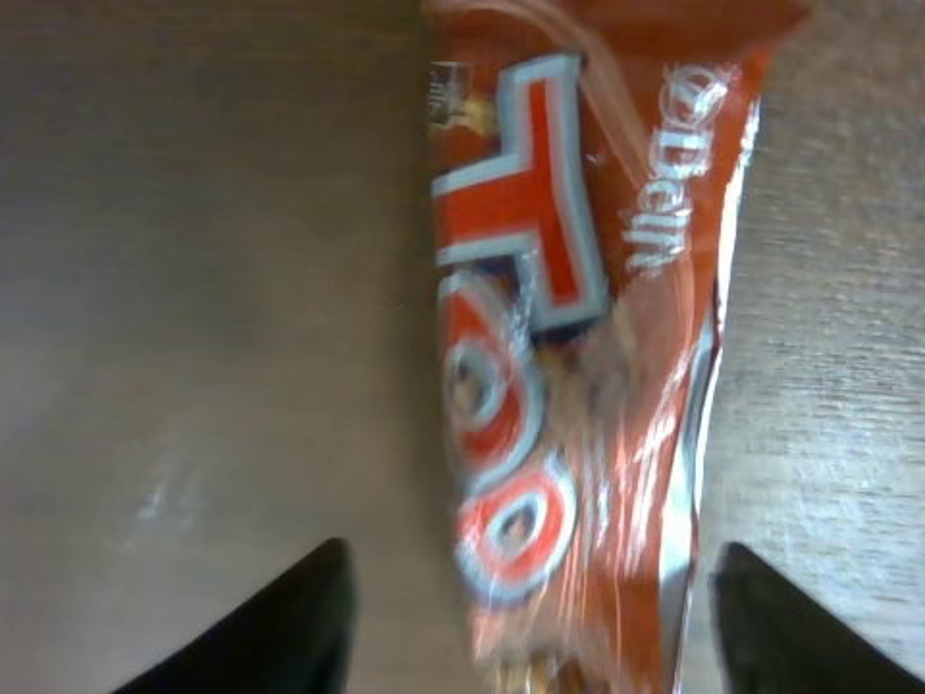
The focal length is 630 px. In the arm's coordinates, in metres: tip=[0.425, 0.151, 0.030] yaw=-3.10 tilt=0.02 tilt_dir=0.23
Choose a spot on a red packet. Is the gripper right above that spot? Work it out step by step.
Red packet: pixel (590, 105)
Where the gripper would land: (530, 569)
Offset right in the image ≈ 0.008 m
Offset up in the image ≈ 0.066 m
Image right, in the arm's axes = (cos(yaw), sin(yaw)) = (cos(-3.10), sin(-3.10)) = (-0.999, -0.042)
Image up, in the arm's axes = (-sin(yaw), cos(yaw)) = (0.042, -0.999)
Move = offset right * image right + offset up * image up = 0.008 * (-0.999, -0.042) + 0.066 * (0.042, -0.999) = (-0.005, -0.066) m
Target = tip + move = (0.425, 0.151) + (-0.005, -0.066) = (0.420, 0.085) m
Distance to move = sqrt((-0.005)^2 + (-0.066)^2) = 0.066 m
Lined up (within 0.02 m)? 0.066 >= 0.02, so no
